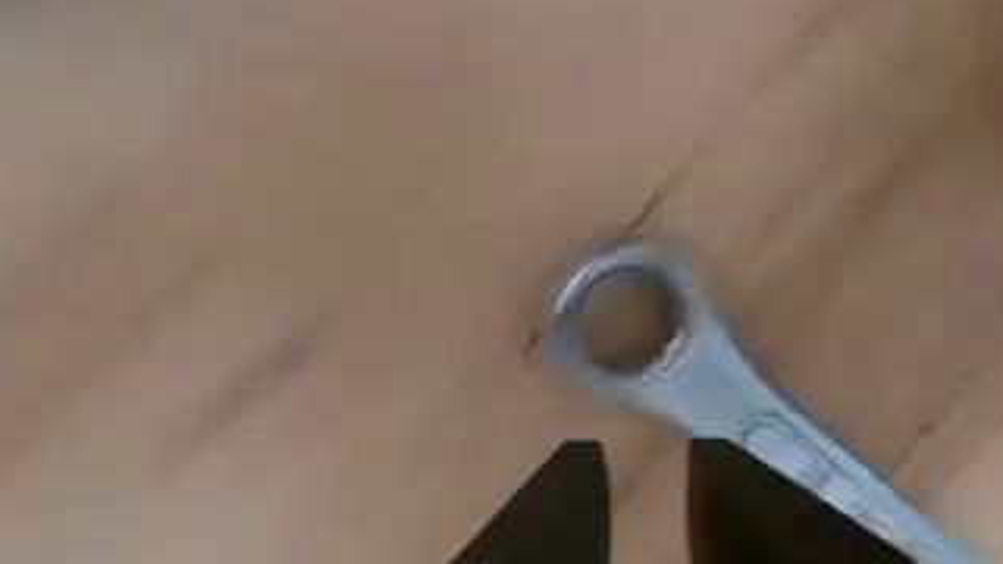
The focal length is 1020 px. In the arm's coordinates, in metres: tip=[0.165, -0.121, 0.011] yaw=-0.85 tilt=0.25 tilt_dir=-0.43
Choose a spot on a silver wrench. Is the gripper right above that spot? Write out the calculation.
Silver wrench: at (700, 383)
Going straight down, the gripper lands at: (600, 431)
Error right in the image ≈ 0.012 m
Error up in the image ≈ 0.006 m
Image right, in the arm's axes = (cos(yaw), sin(yaw)) = (cos(-0.85), sin(-0.85)) = (0.660, -0.751)
Image up, in the arm's axes = (-sin(yaw), cos(yaw)) = (0.751, 0.660)
Move = error right * image right + error up * image up = 0.012 * (0.660, -0.751) + 0.006 * (0.751, 0.660) = (0.012, -0.005) m
New position = tip + move = (0.165, -0.121) + (0.012, -0.005) = (0.177, -0.126) m
Length of the move = sqrt(0.012^2 + (-0.005)^2) = 0.013 m
Lined up (within 0.02 m)? 0.013 < 0.02, so yes
